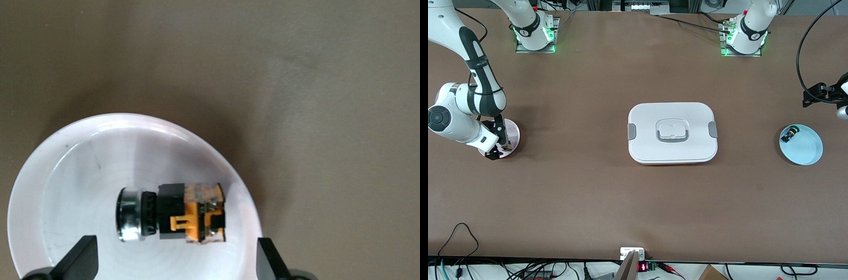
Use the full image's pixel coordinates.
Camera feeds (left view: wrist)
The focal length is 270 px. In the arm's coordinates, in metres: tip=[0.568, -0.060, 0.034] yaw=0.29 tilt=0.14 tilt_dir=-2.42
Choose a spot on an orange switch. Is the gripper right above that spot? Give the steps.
Orange switch: at (171, 212)
Going straight down, the gripper lands at: (180, 240)
Error right in the image ≈ -0.005 m
Error up in the image ≈ 0.020 m
Image right, in the arm's axes = (cos(yaw), sin(yaw)) = (cos(0.29), sin(0.29)) = (0.958, 0.286)
Image up, in the arm's axes = (-sin(yaw), cos(yaw)) = (-0.286, 0.958)
Move = error right × image right + error up × image up = -0.005 × (0.958, 0.286) + 0.020 × (-0.286, 0.958) = (-0.011, 0.018) m
Target = tip + move = (0.568, -0.060) + (-0.011, 0.018) = (0.557, -0.042) m
Distance to move = √((-0.011)² + 0.018²) = 0.021 m
Lined up (within 0.02 m)? 0.021 ≥ 0.02, so no
